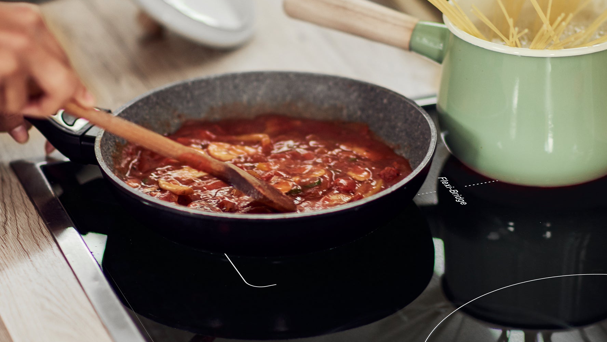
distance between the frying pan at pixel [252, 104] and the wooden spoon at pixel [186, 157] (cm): 15.4
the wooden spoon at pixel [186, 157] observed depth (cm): 88.0
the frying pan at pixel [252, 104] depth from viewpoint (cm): 102.2
